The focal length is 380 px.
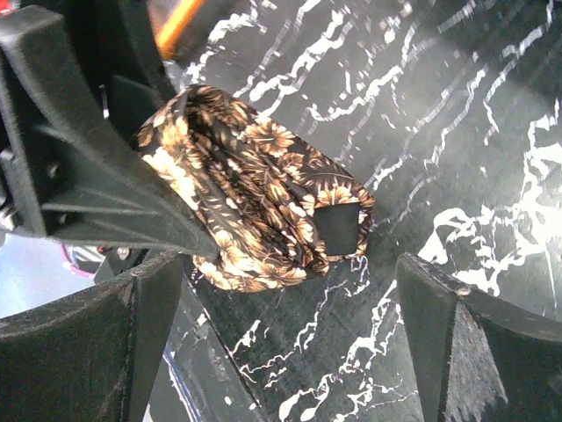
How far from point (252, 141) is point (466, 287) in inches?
4.53

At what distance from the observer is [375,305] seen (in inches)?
10.11

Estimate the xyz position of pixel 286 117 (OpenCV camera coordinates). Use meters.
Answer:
(0.006, -0.082, 0.335)

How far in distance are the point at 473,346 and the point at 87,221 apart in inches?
6.86

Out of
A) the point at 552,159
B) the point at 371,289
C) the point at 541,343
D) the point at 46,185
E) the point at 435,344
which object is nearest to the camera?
the point at 541,343

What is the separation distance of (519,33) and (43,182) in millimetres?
272

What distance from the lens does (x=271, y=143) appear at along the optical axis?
0.610 feet

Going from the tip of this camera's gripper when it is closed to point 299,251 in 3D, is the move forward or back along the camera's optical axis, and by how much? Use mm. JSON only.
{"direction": "forward", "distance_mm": 29}

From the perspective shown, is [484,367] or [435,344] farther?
[435,344]

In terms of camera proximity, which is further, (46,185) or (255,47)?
(255,47)

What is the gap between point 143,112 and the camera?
0.19 metres

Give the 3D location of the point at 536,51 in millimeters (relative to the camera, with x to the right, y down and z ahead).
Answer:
(154, -96, 218)

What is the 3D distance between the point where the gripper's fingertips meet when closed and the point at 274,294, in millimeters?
171

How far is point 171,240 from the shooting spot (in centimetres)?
18.5

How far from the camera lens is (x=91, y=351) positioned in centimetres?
8.9

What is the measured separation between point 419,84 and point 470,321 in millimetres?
220

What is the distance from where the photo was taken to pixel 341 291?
0.28 meters

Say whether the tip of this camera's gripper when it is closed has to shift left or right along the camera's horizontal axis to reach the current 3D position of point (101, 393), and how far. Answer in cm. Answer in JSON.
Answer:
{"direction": "left", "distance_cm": 4.5}

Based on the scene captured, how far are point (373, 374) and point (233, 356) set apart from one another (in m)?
0.13

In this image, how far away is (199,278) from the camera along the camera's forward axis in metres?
0.37

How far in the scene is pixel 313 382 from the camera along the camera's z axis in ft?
0.91

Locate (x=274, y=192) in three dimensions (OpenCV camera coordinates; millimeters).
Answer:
(-3, -9, 180)

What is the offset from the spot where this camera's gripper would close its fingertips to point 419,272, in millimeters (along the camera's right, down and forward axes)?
(41, 0, -32)

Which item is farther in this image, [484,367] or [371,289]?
[371,289]

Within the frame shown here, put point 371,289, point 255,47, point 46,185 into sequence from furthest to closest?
point 255,47 > point 371,289 > point 46,185

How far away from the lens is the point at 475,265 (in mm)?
221

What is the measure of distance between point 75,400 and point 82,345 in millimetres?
11
